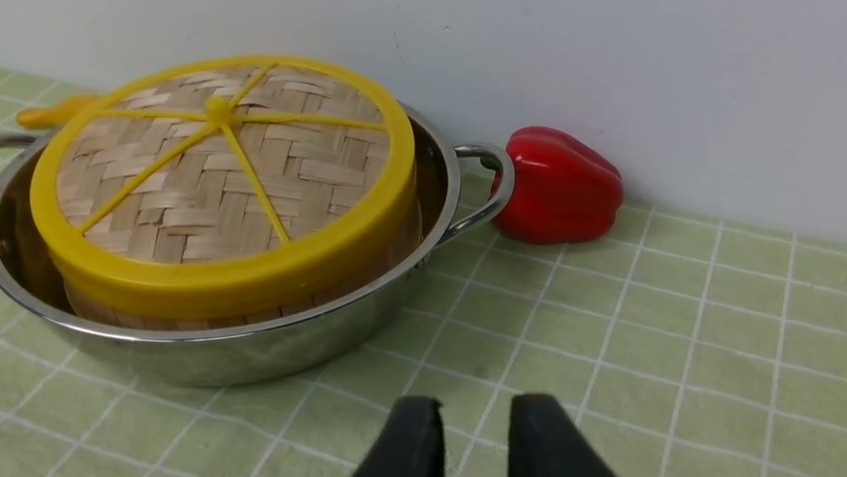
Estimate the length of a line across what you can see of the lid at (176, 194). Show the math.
Physical span ~ 21.2 cm
Opposite edges: (34, 215), (413, 160)
Apparent span = sqrt((413 - 34)**2 + (215 - 160)**2) = 383 px
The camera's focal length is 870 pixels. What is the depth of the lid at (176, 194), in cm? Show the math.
Distance from the camera = focal length * physical span / apparent span = 870 * 21.2 / 383 = 48.2 cm
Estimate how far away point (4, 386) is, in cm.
49.0
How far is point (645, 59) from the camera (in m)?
0.57
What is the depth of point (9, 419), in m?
0.47
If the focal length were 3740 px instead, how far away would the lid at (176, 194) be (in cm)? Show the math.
Distance from the camera = focal length * physical span / apparent span = 3740 * 21.2 / 383 = 207.0 cm
